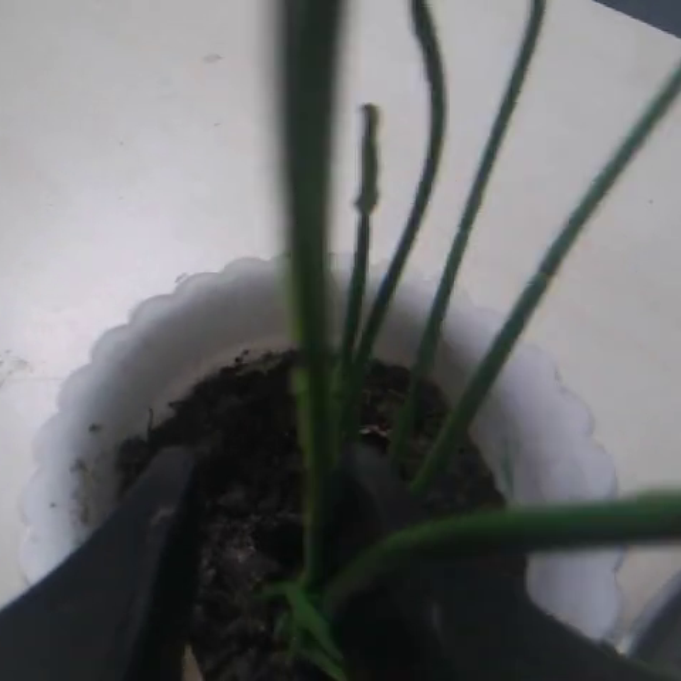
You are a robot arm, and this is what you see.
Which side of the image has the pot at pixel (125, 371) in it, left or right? Left.
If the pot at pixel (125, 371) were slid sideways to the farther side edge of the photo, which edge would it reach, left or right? Right.
